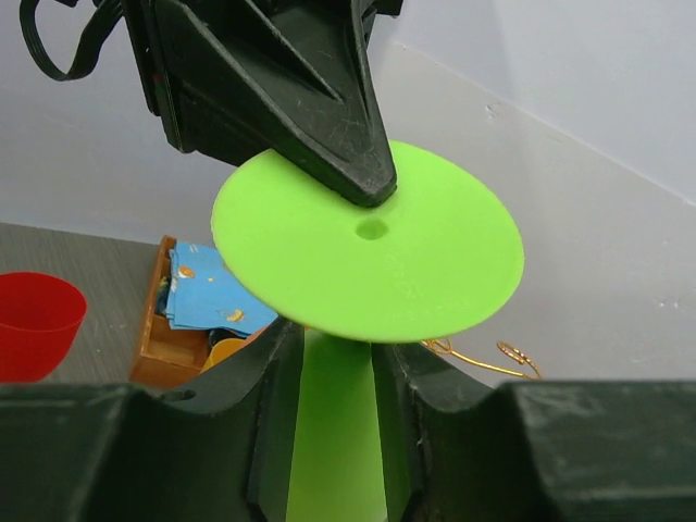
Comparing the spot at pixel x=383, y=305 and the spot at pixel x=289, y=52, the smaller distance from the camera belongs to the spot at pixel x=383, y=305.
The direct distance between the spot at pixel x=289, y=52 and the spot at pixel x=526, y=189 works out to 25 inches.
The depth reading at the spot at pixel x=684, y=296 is 21 inches.
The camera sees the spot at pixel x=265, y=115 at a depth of 5 inches.
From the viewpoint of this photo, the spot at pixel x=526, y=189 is 27 inches away.
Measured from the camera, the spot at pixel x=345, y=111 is 5 inches away.
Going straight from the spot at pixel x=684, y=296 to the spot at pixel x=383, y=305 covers 24 inches.
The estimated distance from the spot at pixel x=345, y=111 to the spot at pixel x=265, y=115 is 1 inch.
